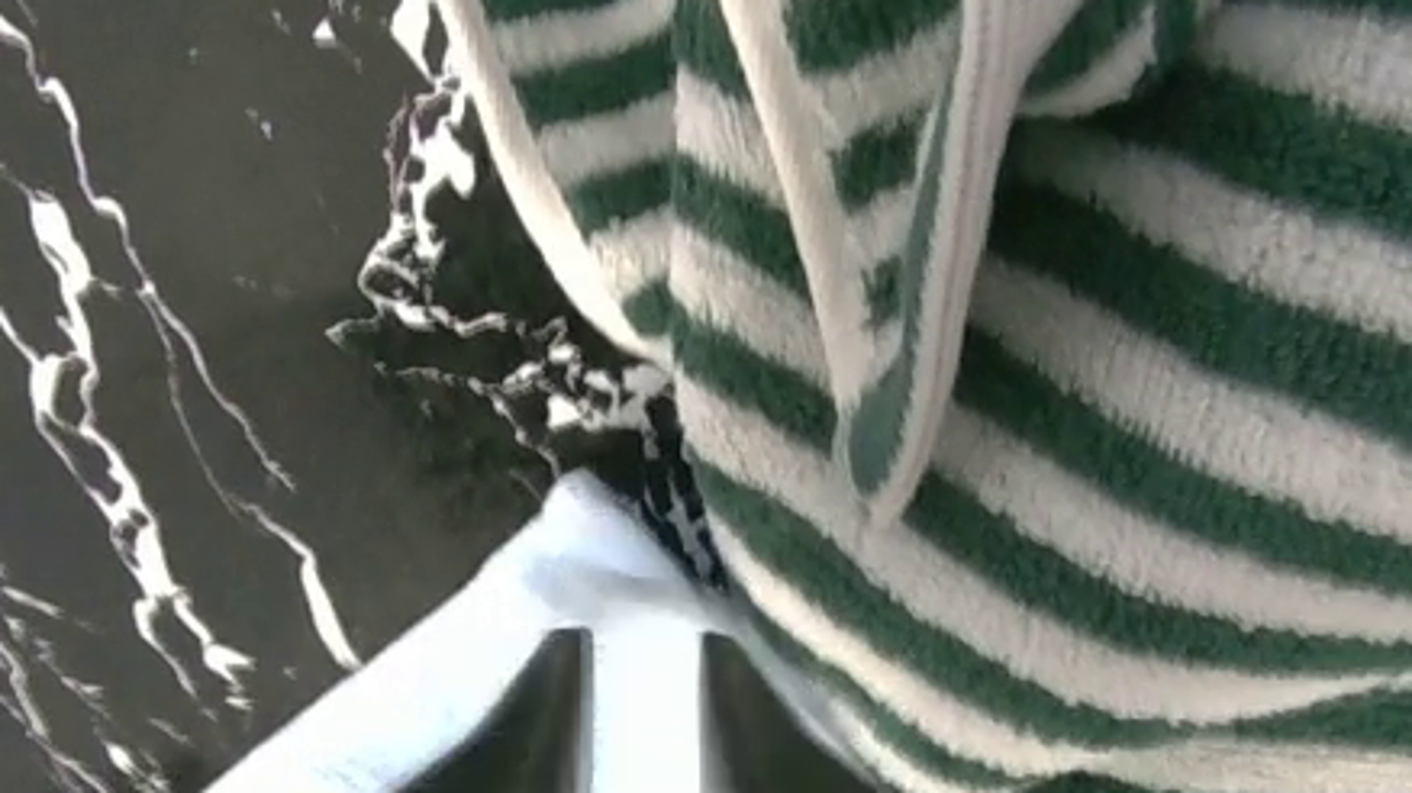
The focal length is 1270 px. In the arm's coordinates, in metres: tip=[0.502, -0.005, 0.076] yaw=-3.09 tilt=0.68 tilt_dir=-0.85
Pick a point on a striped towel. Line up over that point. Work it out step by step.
Striped towel: pixel (1107, 140)
Spot straight below the gripper: (727, 586)
Error right in the picture ≈ 0.043 m
Error up in the picture ≈ 0.060 m
Picture right, in the arm's axes = (cos(yaw), sin(yaw)) = (cos(-3.09), sin(-3.09)) = (-0.999, -0.052)
Picture up, in the arm's axes = (-sin(yaw), cos(yaw)) = (0.052, -0.999)
Move = error right * picture right + error up * picture up = 0.043 * (-0.999, -0.052) + 0.060 * (0.052, -0.999) = (-0.040, -0.062) m
Goal = tip + move = (0.502, -0.005) + (-0.040, -0.062) = (0.462, -0.067) m
Distance to move = sqrt((-0.040)^2 + (-0.062)^2) = 0.074 m
Already lined up (within 0.02 m)? 0.074 >= 0.02, so no
